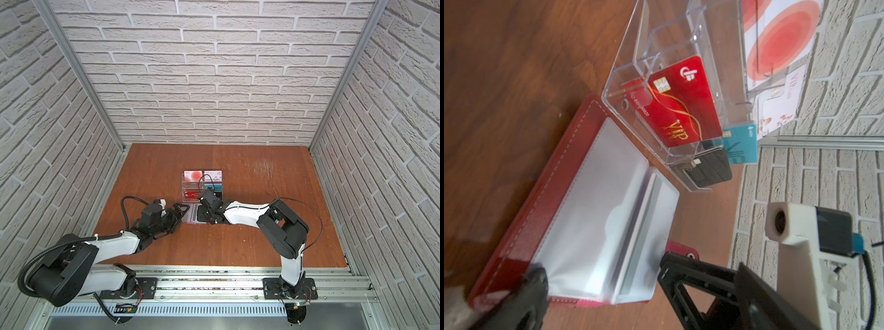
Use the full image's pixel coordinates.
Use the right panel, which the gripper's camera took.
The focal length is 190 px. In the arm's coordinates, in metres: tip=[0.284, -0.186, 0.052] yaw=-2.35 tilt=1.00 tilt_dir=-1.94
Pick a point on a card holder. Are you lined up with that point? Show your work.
Card holder: pixel (554, 172)
Going straight down, the gripper lands at: (594, 255)
Gap right in the image ≈ -0.021 m
Gap up in the image ≈ 0.048 m
Image right, in the arm's axes = (cos(yaw), sin(yaw)) = (cos(-2.35), sin(-2.35)) = (-0.703, -0.711)
Image up, in the arm's axes = (-sin(yaw), cos(yaw)) = (0.711, -0.703)
Move = gap right × image right + gap up × image up = -0.021 × (-0.703, -0.711) + 0.048 × (0.711, -0.703) = (0.049, -0.019) m
Target = tip + move = (0.284, -0.186) + (0.049, -0.019) = (0.333, -0.205) m
Distance to move = √(0.049² + (-0.019)²) = 0.053 m
Lined up (within 0.02 m)? 0.053 ≥ 0.02, so no
